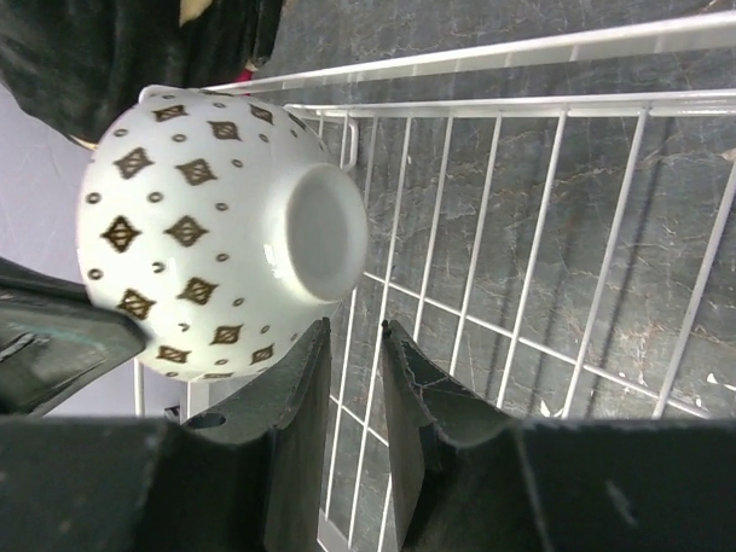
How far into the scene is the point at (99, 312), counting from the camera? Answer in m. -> Approximately 0.145 m
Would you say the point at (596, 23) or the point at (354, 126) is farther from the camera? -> The point at (354, 126)
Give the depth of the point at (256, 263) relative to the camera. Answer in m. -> Approximately 0.144 m
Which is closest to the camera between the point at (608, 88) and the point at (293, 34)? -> The point at (608, 88)
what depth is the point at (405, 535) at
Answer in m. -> Approximately 0.079 m
